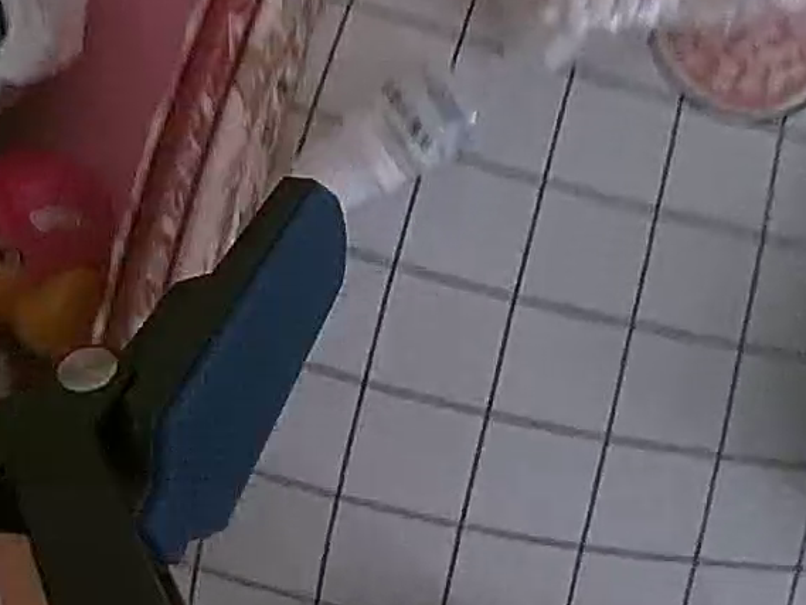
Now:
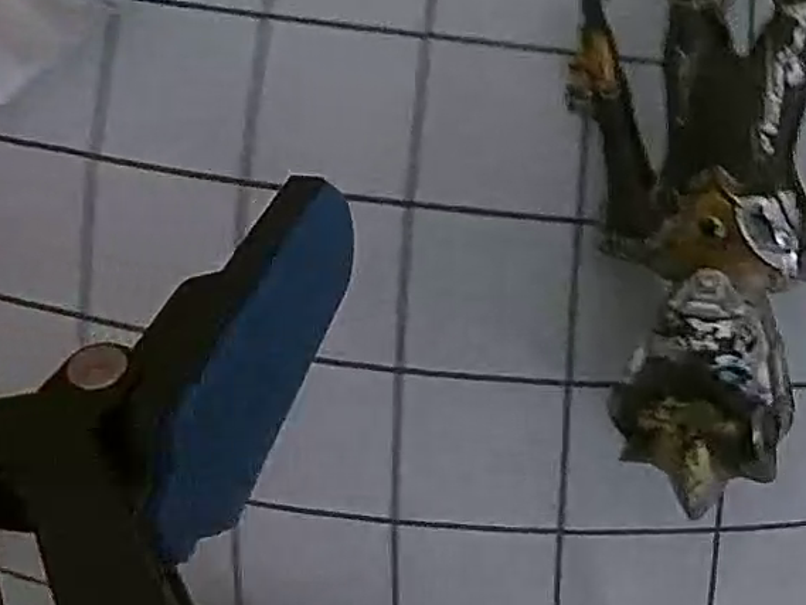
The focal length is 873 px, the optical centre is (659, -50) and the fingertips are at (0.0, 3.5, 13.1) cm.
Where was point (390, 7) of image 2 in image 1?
[634, 188]
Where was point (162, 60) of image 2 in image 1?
[470, 204]
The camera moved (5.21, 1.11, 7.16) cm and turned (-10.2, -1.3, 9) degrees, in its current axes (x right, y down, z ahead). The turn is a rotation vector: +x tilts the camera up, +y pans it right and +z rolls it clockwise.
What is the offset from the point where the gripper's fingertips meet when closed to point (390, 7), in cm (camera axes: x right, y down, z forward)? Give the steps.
Same point in image 1: (634, 188)
Lens distortion: small
With the camera's turn undone = (634, 188) rotated by (10.2, 1.3, -9) degrees = (679, 27)
Parallax in x = 679 - 390 = 289 px
Pixels from centre = 679 - 659 = 20 px
Depth = (focal length * move right - pixels from centre * move ahead) / parallax = (873 * 5.21 - 20 * 7.16) / 289 = (4548.33 - 143.2) / 289 = 4405.13 / 289 = 15.2 cm
Right of the camera ~ -4.9 cm
Down from the camera ~ 1.0 cm
From the fingertips = (right, down, depth) - fingertips = (-4.9, 1.0, 15.2) - (0.0, 3.5, 13.1) = (-4.9, -2.5, 2.1) cm
Is that point where the fingertips would close? no
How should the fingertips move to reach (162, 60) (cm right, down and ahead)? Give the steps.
Same point in image 1: (470, 204)
Lens distortion: too large to triangulate
Depth ~ 13.6 cm
Right of the camera ~ -8.8 cm
Down from the camera ~ 2.0 cm
From the fingertips = (right, down, depth) - fingertips = (-8.8, 2.0, 13.6) - (0.0, 3.5, 13.1) = (-8.8, -1.5, 0.5) cm
Is that point where the fingertips would close? no
